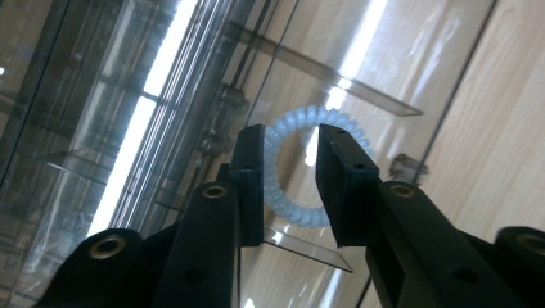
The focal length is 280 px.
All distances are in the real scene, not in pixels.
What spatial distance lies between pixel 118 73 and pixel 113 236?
15.7 cm

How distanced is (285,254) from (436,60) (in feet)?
0.57

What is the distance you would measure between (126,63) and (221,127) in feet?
0.25

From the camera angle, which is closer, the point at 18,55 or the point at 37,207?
the point at 18,55

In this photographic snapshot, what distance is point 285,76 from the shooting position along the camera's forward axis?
19.2 centimetres

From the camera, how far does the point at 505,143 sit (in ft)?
0.67

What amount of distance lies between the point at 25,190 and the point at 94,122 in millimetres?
65

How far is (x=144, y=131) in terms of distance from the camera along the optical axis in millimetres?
190

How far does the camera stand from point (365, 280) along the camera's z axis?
20.7cm

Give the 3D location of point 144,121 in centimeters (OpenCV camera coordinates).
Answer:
(-8.7, -2.2, 18.9)

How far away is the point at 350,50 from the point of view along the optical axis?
0.633 feet

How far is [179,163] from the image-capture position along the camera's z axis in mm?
193

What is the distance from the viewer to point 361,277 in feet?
0.68

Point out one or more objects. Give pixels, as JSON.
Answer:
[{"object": "pale blue spiral hair tie", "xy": [292, 213]}]

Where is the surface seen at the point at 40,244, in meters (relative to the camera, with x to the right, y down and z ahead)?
(-0.161, 0.063, 0.192)

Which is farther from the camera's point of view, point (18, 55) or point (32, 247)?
point (32, 247)

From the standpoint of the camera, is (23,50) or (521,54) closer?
(23,50)

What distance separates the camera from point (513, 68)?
198 mm
